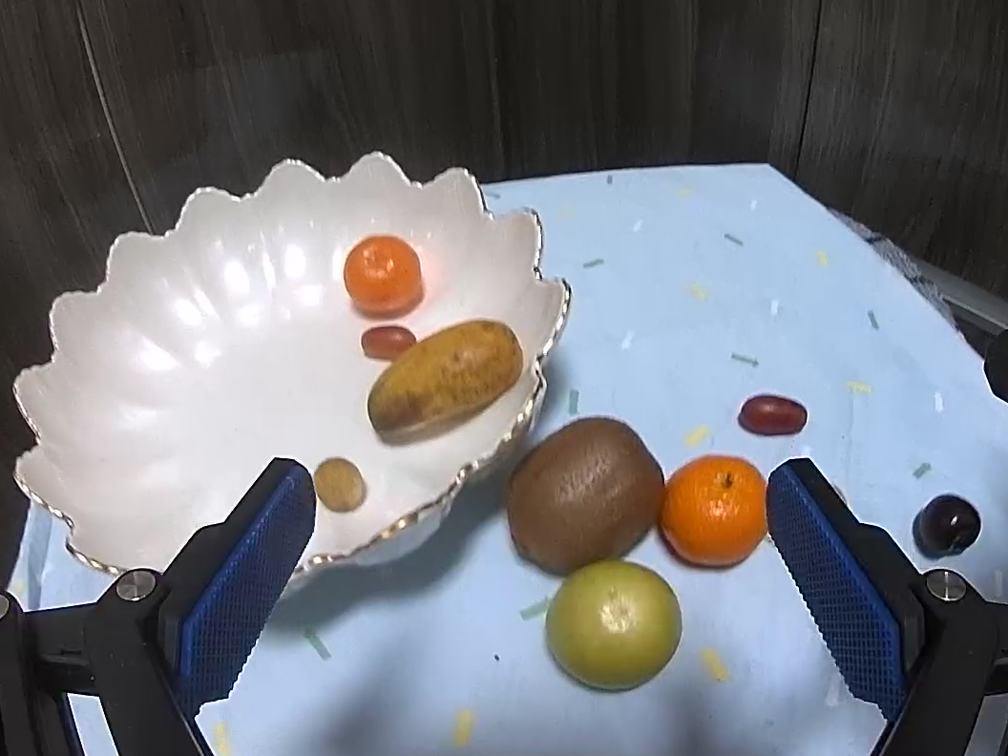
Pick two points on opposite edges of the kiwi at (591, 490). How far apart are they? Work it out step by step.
Actual span ≈ 6.2 cm
Endpoints: (516, 546), (647, 449)
Span in pixels = √((647 - 516)² + (546 - 449)²) = 163 px
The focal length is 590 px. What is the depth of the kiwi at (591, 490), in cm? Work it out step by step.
Depth = focal length × actual span / span in pixels = 590 × 6.2 / 163 = 22.4 cm
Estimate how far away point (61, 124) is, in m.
0.343
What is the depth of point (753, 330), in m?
0.325
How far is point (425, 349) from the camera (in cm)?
25.9
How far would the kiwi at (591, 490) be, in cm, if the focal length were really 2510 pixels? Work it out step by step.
Depth = focal length × actual span / span in pixels = 2510 × 6.2 / 163 = 95.5 cm
